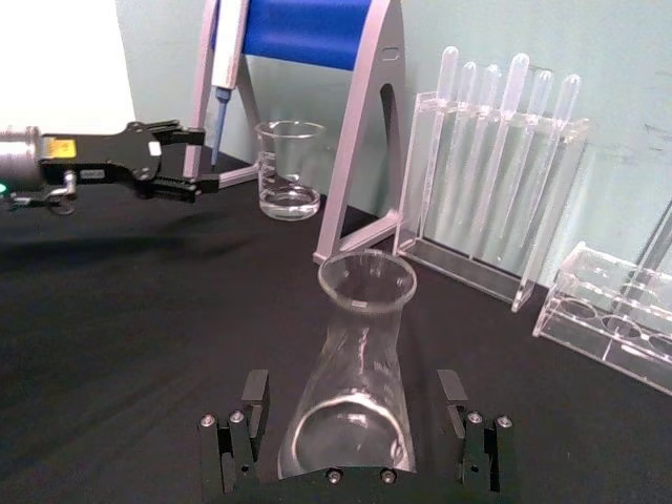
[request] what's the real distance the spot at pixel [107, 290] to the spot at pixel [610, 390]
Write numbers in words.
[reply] forty-six centimetres
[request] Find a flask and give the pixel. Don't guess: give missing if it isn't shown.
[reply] [357, 347]
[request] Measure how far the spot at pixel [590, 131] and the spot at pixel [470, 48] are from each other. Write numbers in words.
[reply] fifteen centimetres
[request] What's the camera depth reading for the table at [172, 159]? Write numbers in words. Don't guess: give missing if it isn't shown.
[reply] seventy-six centimetres
